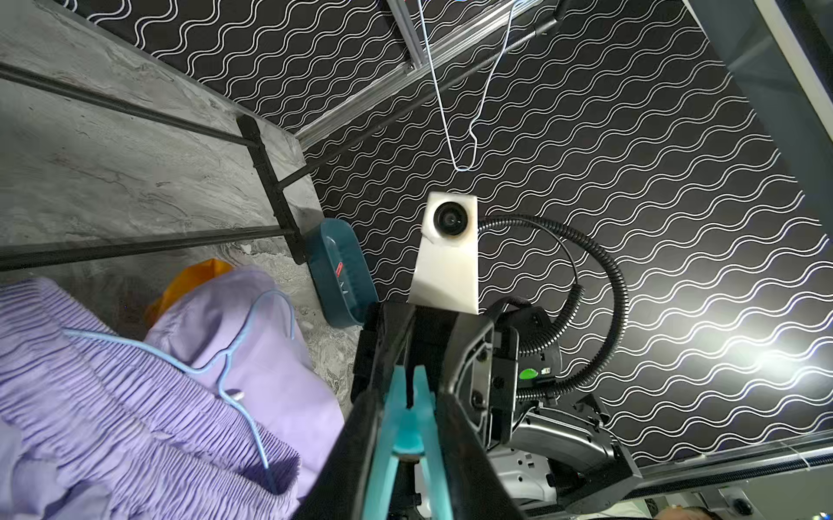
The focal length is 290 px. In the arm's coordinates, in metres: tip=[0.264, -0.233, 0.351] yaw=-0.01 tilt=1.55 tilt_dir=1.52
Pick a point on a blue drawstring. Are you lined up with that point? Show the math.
Blue drawstring: at (73, 333)
Spot straight below the gripper: (410, 410)
Offset right in the image ≈ -0.059 m
Offset up in the image ≈ 0.073 m
Image right, in the arm's axes = (cos(yaw), sin(yaw)) = (cos(-0.01), sin(-0.01)) = (1.000, -0.010)
Image up, in the arm's axes = (-sin(yaw), cos(yaw)) = (0.010, 1.000)
Move = offset right · image right + offset up · image up = -0.059 · (1.000, -0.010) + 0.073 · (0.010, 1.000) = (-0.058, 0.074) m
New position = tip + move = (0.264, -0.233) + (-0.058, 0.074) = (0.206, -0.159) m
Length of the move = √((-0.058)² + 0.074²) = 0.094 m
Lined up (within 0.02 m)? 0.094 ≥ 0.02, so no
